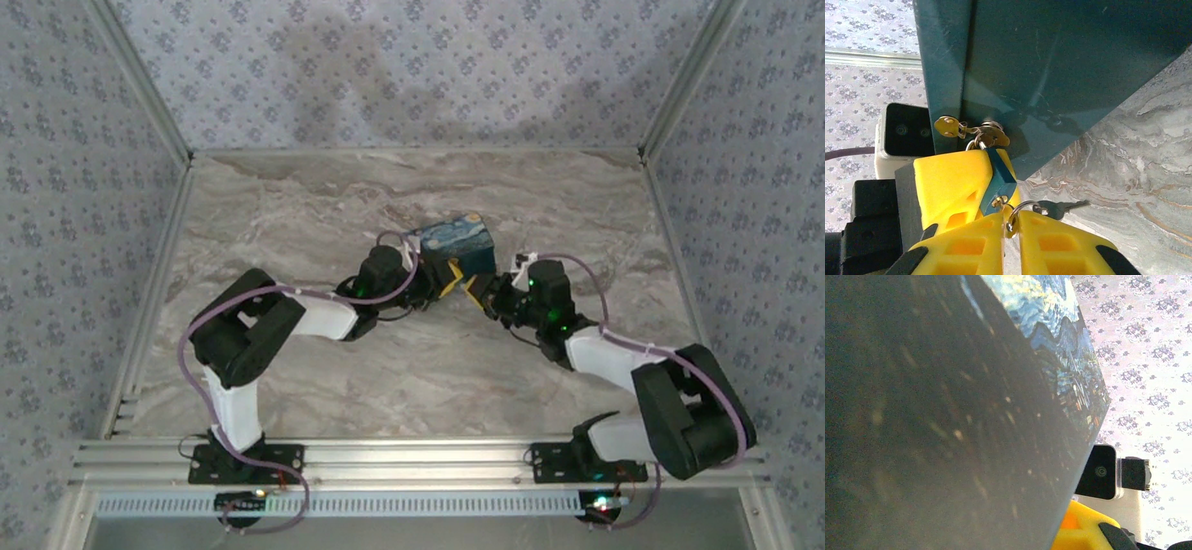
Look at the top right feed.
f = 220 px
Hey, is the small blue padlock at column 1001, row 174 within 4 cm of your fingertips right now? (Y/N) Y.
